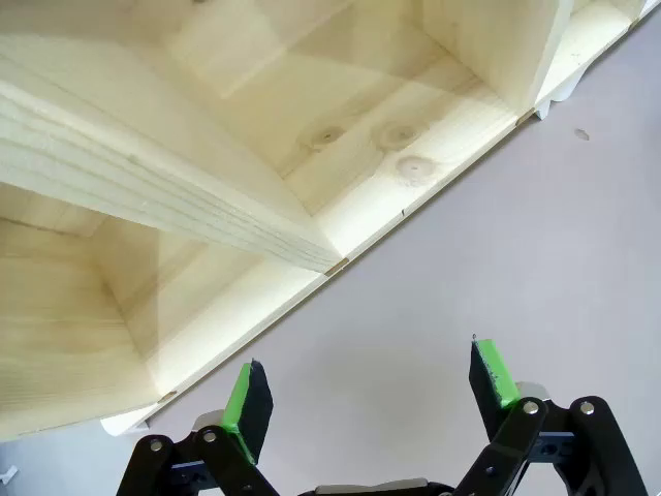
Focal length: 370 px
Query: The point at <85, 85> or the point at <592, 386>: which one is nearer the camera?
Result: The point at <85, 85>, it seems.
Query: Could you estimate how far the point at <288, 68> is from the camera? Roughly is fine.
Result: Close to 12 in.
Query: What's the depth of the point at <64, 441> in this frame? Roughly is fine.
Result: Somewhere near 17 in.
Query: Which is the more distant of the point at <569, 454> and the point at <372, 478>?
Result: That's the point at <372, 478>.
